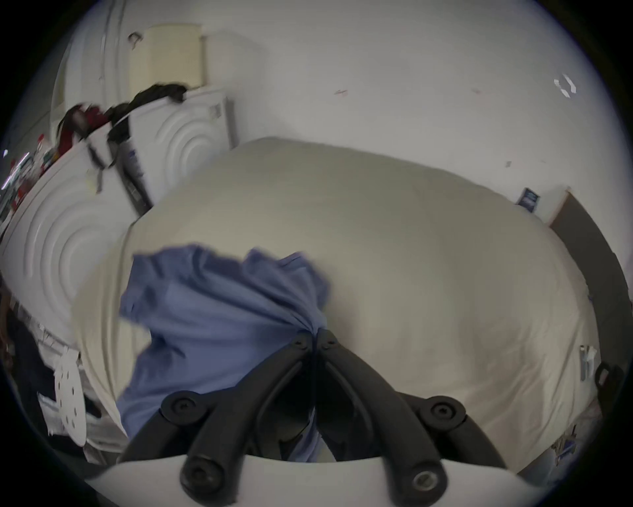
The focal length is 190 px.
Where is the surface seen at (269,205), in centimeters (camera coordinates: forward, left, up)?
(41.6, 11.0, 11.2)

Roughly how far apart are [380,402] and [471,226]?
21.89 inches

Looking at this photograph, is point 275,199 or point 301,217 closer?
point 301,217

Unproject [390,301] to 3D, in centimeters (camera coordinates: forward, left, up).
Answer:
(26.5, -11.1, -7.2)

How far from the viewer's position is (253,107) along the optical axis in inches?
31.48

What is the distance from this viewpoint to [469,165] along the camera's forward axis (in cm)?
69.7

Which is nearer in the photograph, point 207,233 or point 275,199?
point 207,233

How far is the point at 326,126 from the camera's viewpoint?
0.811 m

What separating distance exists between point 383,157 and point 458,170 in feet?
1.518

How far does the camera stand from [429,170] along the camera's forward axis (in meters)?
0.659

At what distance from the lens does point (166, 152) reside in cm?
50.5

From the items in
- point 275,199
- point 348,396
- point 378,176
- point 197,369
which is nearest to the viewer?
point 348,396

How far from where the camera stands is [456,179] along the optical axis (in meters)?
0.638

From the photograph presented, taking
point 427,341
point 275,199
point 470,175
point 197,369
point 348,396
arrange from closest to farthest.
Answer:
point 348,396 < point 197,369 < point 427,341 < point 275,199 < point 470,175

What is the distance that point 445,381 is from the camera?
0.589ft

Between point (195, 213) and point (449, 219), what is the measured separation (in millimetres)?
665

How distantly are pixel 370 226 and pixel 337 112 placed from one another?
73.8 cm

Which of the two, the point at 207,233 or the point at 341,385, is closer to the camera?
the point at 341,385

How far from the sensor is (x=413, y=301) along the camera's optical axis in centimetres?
26.5

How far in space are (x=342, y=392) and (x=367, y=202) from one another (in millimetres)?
428

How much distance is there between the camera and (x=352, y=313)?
25.4 cm

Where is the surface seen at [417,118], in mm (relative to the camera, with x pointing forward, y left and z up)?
(648, -475, 641)

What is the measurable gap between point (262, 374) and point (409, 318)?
247mm
